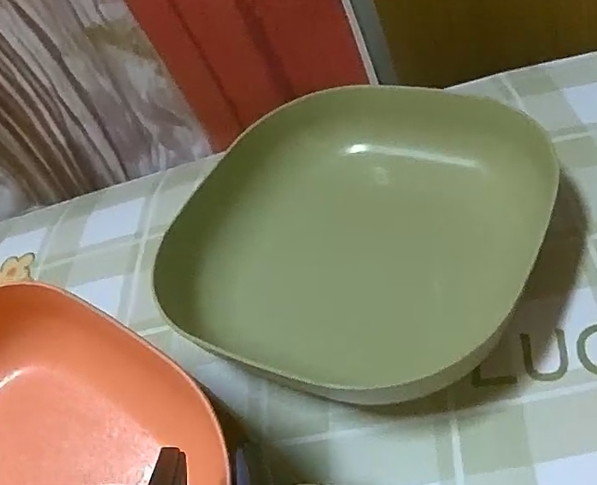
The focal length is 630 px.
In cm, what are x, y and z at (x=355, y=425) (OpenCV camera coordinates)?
(2.1, 6.2, 21.4)

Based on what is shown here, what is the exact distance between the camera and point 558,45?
1.281 ft

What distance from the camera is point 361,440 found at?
8.23 inches

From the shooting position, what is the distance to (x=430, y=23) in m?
0.40

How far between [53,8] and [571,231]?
278 mm

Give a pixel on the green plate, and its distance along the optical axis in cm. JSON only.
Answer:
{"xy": [358, 236], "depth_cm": 26.8}

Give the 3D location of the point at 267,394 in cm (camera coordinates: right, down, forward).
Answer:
(-1.1, 5.6, 23.3)

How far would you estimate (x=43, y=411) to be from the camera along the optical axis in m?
0.19

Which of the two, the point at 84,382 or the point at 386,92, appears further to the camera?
the point at 386,92

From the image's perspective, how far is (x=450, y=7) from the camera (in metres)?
0.39

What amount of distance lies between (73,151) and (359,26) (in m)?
0.20

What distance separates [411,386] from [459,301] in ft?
0.18

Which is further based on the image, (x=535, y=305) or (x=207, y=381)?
(x=207, y=381)

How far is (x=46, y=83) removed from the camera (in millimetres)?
358

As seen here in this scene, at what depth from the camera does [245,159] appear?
0.29 m

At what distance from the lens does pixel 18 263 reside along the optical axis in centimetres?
34.3

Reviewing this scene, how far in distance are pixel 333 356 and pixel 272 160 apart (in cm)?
10.4

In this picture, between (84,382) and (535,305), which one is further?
(535,305)
